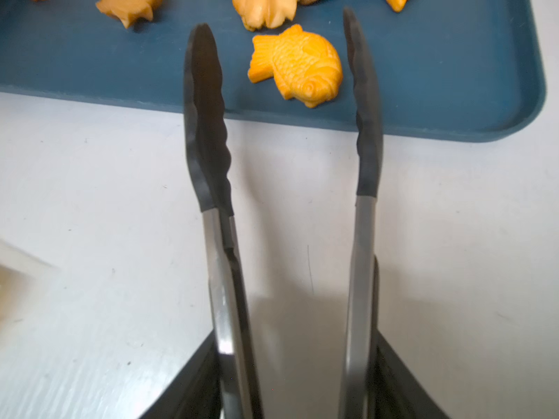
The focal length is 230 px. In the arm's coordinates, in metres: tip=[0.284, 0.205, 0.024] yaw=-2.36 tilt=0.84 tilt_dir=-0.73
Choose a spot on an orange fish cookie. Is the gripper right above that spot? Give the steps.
Orange fish cookie: at (295, 57)
Where the gripper would land: (293, 335)
Error right in the picture ≈ 0.002 m
Error up in the picture ≈ 0.132 m
Picture right, in the arm's axes = (cos(yaw), sin(yaw)) = (cos(-2.36), sin(-2.36)) = (-0.710, -0.704)
Picture up, in the arm's axes = (-sin(yaw), cos(yaw)) = (0.704, -0.710)
Move = error right * picture right + error up * picture up = 0.002 * (-0.710, -0.704) + 0.132 * (0.704, -0.710) = (0.092, -0.095) m
Goal = tip + move = (0.284, 0.205) + (0.092, -0.095) = (0.376, 0.110) m
Length of the move = sqrt(0.092^2 + (-0.095)^2) = 0.132 m
Lined up (within 0.02 m)? 0.132 >= 0.02, so no
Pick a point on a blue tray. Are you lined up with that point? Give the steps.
Blue tray: at (456, 53)
Where the gripper would land: (293, 335)
Error right in the picture ≈ 0.105 m
Error up in the picture ≈ 0.156 m
Picture right, in the arm's axes = (cos(yaw), sin(yaw)) = (cos(-2.36), sin(-2.36)) = (-0.710, -0.704)
Picture up, in the arm's axes = (-sin(yaw), cos(yaw)) = (0.704, -0.710)
Move = error right * picture right + error up * picture up = 0.105 * (-0.710, -0.704) + 0.156 * (0.704, -0.710) = (0.035, -0.185) m
Goal = tip + move = (0.284, 0.205) + (0.035, -0.185) = (0.319, 0.020) m
Length of the move = sqrt(0.035^2 + (-0.185)^2) = 0.188 m
Lined up (within 0.02 m)? 0.188 >= 0.02, so no
